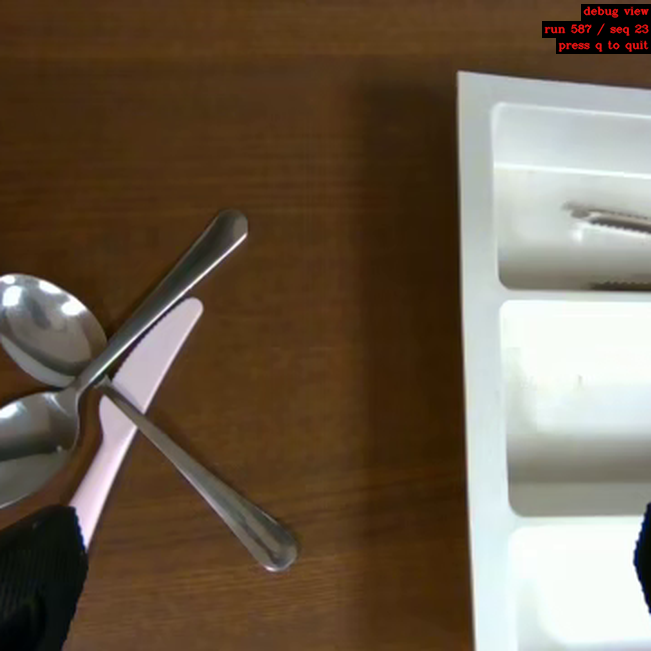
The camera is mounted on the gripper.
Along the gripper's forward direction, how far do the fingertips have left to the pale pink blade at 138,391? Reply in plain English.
Only counting the approach direction, the pale pink blade at 138,391 is forward of the fingertip plane by 17.4 centimetres.
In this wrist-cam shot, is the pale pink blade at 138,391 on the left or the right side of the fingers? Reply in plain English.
Compared with the jaws, the pale pink blade at 138,391 is off to the left.
